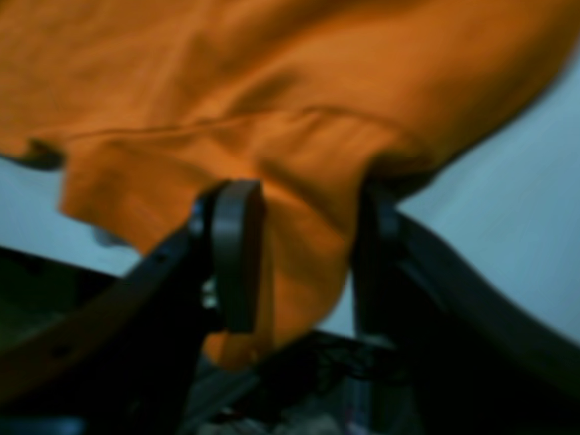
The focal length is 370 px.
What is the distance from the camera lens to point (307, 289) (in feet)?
0.36

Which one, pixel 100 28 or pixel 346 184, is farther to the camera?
pixel 100 28

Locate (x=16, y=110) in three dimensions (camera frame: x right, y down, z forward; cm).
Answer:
(-15.9, -6.2, 21.9)

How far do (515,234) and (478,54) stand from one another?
47 mm

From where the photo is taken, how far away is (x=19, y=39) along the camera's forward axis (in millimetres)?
215

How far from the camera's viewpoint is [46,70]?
0.670 ft

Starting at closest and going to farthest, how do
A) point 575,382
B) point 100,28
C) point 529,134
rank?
point 575,382, point 529,134, point 100,28

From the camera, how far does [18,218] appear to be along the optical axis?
0.23 metres

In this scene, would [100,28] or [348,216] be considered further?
[100,28]

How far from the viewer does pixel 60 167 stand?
20.2 centimetres

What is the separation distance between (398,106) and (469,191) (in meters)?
0.03

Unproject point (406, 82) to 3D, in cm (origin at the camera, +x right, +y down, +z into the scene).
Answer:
(3.0, -3.5, 9.3)

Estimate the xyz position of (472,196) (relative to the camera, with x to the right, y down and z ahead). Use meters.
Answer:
(0.052, -0.006, 0.101)

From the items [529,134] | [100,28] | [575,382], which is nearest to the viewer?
[575,382]

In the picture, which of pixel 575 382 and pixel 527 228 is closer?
pixel 575 382

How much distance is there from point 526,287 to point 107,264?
7.04 inches

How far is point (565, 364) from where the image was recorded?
0.05m

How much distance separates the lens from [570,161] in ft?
0.29

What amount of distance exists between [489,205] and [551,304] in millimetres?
30

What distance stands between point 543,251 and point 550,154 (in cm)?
2.5

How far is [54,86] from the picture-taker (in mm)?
201

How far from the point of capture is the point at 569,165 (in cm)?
9.0

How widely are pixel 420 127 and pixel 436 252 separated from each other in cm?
3.4
